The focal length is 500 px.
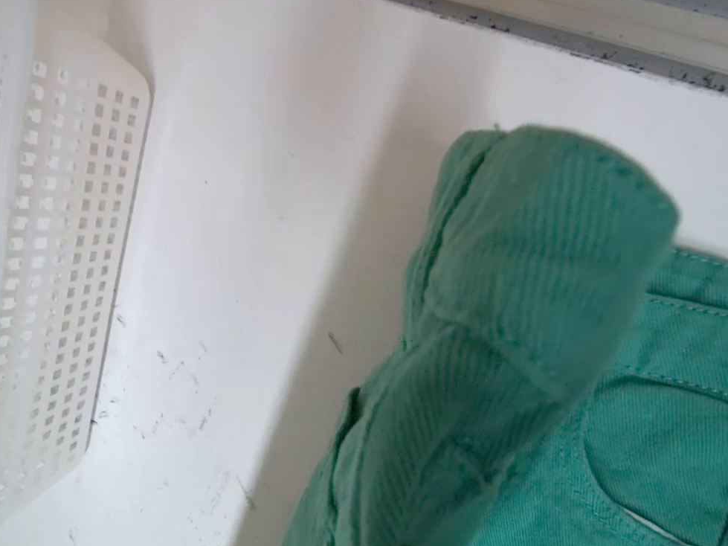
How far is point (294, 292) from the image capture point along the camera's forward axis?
0.954 feet

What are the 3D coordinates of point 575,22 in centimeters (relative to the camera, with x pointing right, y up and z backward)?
(10.5, 11.6, -25.3)

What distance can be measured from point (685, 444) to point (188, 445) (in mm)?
280

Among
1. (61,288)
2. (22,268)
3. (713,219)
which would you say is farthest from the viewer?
(61,288)

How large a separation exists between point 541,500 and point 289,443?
142mm

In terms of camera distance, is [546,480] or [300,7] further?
[300,7]

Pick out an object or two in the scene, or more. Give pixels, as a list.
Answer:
- waistband [558, 233]

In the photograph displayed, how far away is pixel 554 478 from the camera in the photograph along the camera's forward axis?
0.727ft

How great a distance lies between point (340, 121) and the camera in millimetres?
279

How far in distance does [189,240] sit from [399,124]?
156 mm

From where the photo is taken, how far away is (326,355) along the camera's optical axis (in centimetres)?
28.1

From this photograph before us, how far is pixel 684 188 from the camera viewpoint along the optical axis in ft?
0.679

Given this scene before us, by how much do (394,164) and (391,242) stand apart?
0.126ft

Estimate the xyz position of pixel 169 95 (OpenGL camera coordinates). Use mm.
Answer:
(-127, 108, -335)

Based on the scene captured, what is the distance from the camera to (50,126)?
0.875 feet

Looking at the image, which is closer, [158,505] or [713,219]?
[713,219]

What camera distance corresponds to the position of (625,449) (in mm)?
210

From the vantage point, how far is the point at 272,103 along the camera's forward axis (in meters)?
0.299
